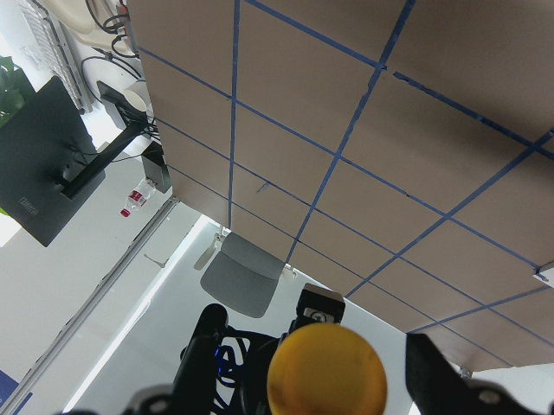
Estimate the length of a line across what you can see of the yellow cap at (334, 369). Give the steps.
Real size: about 4.6 cm
Opposite edges: (269, 369), (383, 369)
Size in the image = 383 - 269 = 114 px
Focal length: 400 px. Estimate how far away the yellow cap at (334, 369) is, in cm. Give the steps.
Distance = focal length * real size / size in the image = 400 * 4.6 / 114 = 16.1 cm
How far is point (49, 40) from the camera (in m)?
1.095
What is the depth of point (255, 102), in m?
0.791
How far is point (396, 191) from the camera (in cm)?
78.8
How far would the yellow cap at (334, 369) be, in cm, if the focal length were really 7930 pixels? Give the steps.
Distance = focal length * real size / size in the image = 7930 * 4.6 / 114 = 320.0 cm
